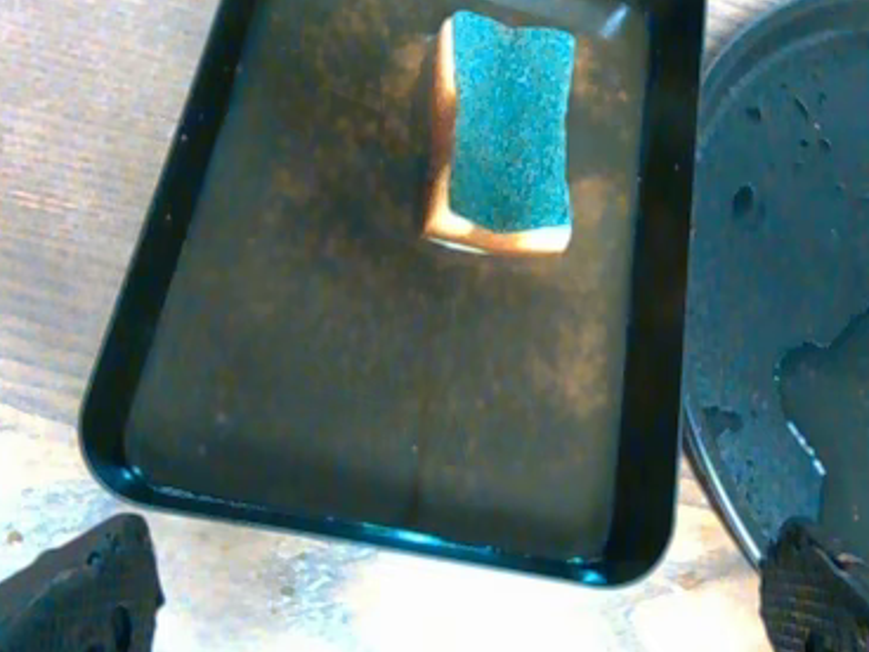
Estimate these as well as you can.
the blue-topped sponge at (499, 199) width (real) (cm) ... 5.0
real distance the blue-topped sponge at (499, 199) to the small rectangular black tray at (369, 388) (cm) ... 8.3
